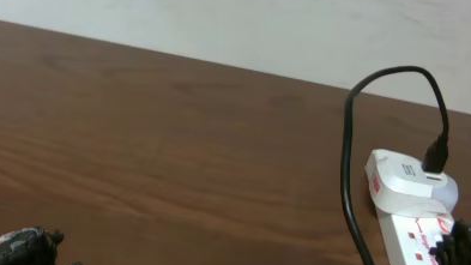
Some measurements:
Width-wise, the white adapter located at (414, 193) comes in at 5.0 cm.
